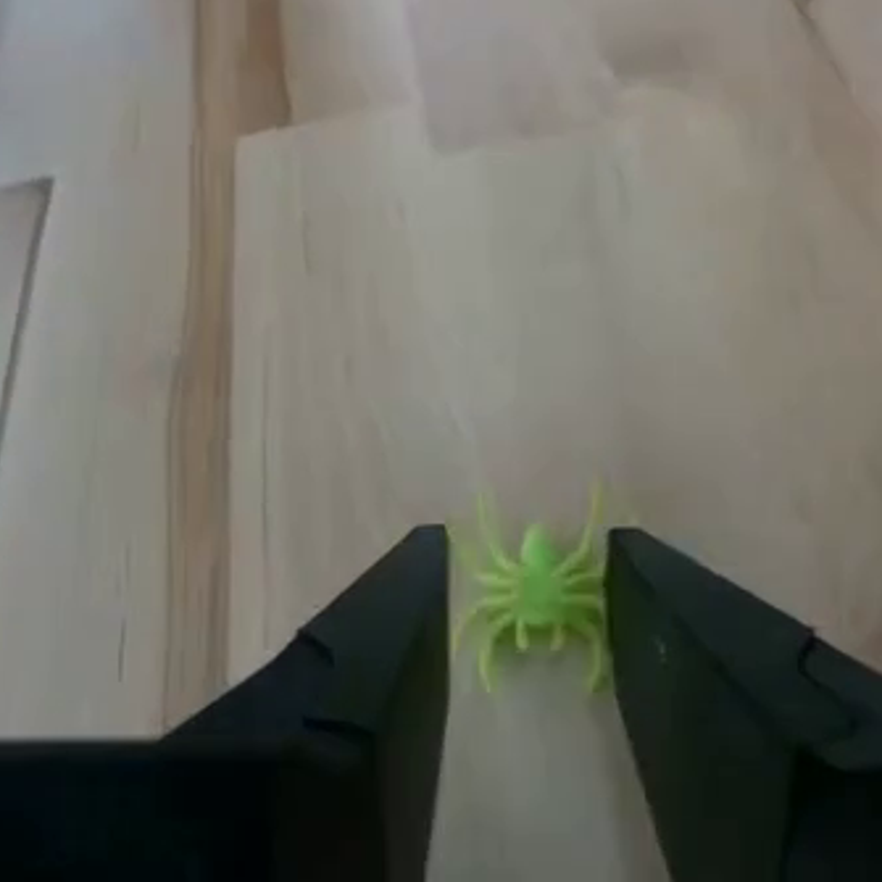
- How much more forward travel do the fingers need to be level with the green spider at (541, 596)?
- Roughly 1.1 cm ahead of the tips.
